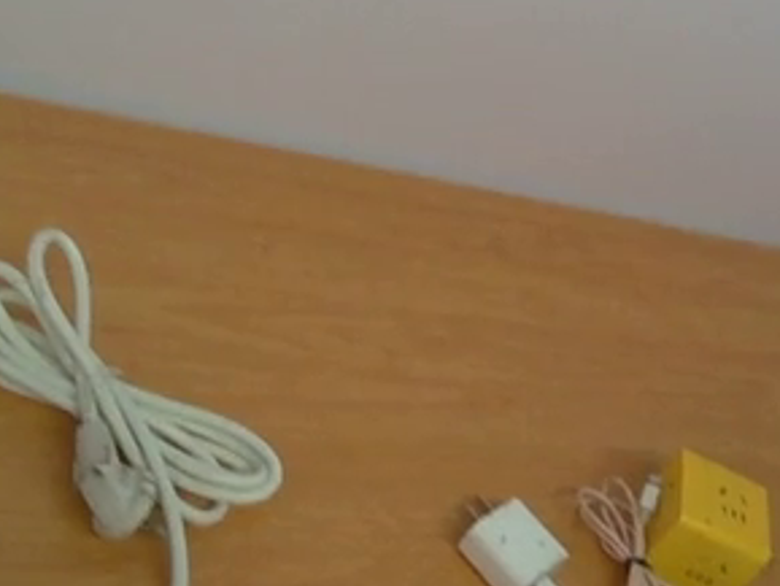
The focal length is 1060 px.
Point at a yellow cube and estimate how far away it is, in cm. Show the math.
Position in the image: (713, 514)
Edge pixels: (656, 507), (767, 563)
Size in the image = sqrt((767 - 656)**2 + (563 - 507)**2) = 124 px
Real size ~ 6.7 cm
Distance = focal length * real size / size in the image = 1060 * 6.7 / 124 = 57.3 cm
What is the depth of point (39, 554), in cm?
45.9
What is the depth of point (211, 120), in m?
0.728
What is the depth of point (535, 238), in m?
0.821
